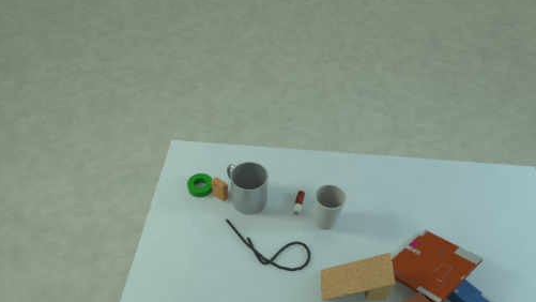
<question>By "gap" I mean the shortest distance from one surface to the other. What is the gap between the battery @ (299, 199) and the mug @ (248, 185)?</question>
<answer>3 inches</answer>
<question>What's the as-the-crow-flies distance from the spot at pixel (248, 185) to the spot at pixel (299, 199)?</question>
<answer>5 inches</answer>
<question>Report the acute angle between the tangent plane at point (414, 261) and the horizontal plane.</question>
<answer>18 degrees</answer>
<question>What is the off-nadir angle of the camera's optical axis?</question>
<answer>44 degrees</answer>
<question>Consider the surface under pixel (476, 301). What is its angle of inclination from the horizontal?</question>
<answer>1 degree</answer>
